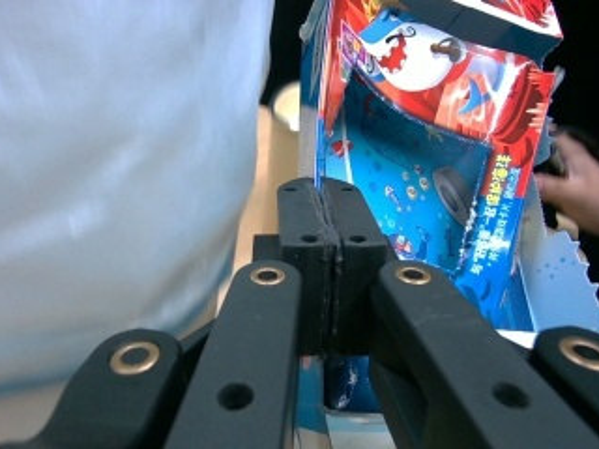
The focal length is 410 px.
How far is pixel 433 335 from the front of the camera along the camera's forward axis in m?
0.063

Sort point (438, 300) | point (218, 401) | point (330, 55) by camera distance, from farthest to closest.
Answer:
point (330, 55), point (438, 300), point (218, 401)

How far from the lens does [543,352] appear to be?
0.062 m

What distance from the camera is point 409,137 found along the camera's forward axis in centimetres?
16.2

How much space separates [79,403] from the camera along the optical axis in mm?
52

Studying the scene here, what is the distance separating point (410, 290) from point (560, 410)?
29mm

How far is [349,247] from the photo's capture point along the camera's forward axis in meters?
0.085

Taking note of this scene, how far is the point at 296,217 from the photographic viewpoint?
0.323 ft

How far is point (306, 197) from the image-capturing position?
0.116 metres

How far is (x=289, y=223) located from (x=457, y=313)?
0.139 feet

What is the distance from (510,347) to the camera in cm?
6.1

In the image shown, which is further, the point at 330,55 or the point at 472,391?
the point at 330,55

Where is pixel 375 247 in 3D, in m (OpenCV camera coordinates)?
(0.016, 0.005, 0.086)

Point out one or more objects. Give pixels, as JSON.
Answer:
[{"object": "box", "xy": [423, 122]}]

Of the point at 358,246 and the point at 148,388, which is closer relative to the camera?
the point at 148,388

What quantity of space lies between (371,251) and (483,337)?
0.096 feet

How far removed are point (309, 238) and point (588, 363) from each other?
5.3cm

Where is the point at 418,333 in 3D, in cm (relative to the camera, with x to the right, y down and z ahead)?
(1.9, 1.7, 6.4)
